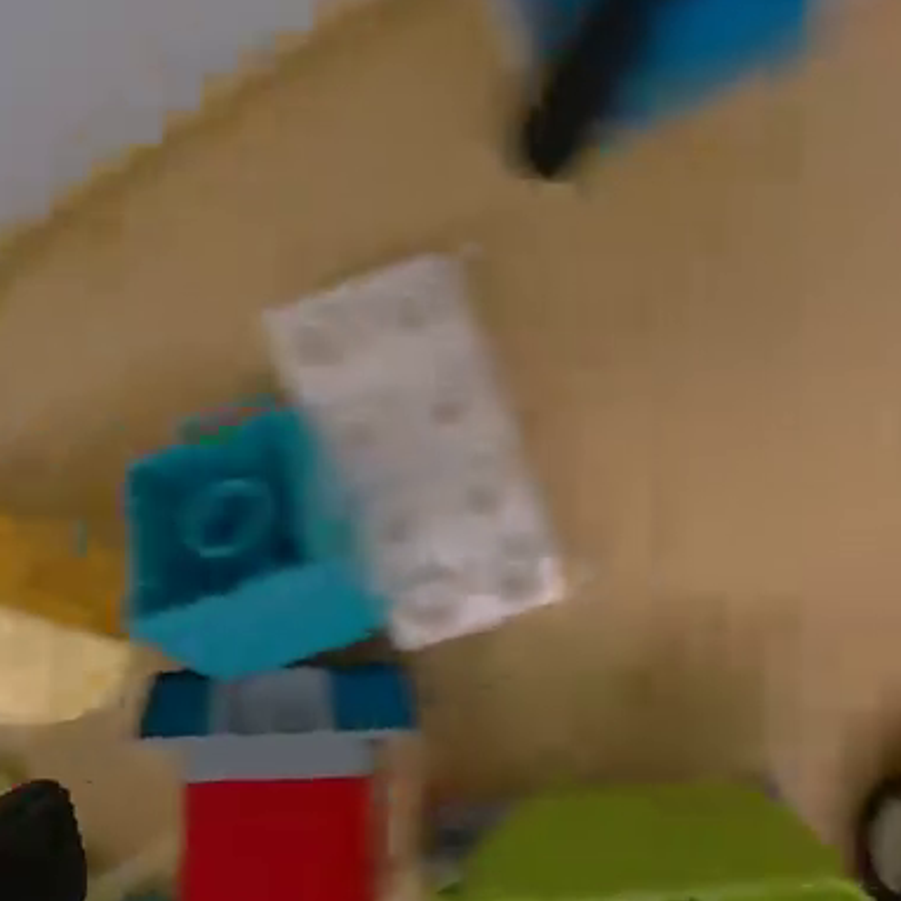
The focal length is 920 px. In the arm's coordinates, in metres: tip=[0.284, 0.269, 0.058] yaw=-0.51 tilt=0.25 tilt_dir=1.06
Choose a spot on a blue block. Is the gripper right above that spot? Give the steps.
Blue block: at (248, 575)
Going straight down, the gripper lands at: (524, 608)
Offset right in the image ≈ -0.044 m
Offset up in the image ≈ 0.011 m
Image right, in the arm's axes = (cos(yaw), sin(yaw)) = (cos(-0.51), sin(-0.51)) = (0.873, -0.488)
Image up, in the arm's axes = (-sin(yaw), cos(yaw)) = (0.488, 0.873)
Move = offset right × image right + offset up × image up = -0.044 × (0.873, -0.488) + 0.011 × (0.488, 0.873) = (-0.033, 0.031) m
Goal = tip + move = (0.284, 0.269) + (-0.033, 0.031) = (0.251, 0.300) m
Length of the move = √((-0.033)² + 0.031²) = 0.045 m
Lined up (within 0.02 m)? 0.045 ≥ 0.02, so no
